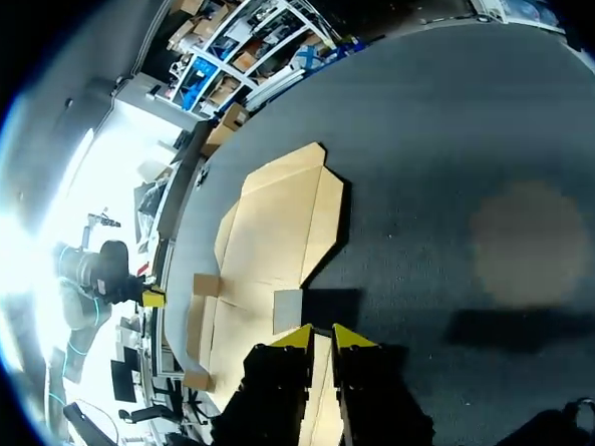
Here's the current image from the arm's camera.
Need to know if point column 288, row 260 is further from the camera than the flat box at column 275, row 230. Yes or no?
No
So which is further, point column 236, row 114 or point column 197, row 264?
Point column 236, row 114
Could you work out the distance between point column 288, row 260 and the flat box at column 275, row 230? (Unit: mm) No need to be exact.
51 mm
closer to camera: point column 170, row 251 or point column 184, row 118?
Point column 170, row 251
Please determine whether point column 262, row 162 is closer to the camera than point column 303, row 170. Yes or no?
No
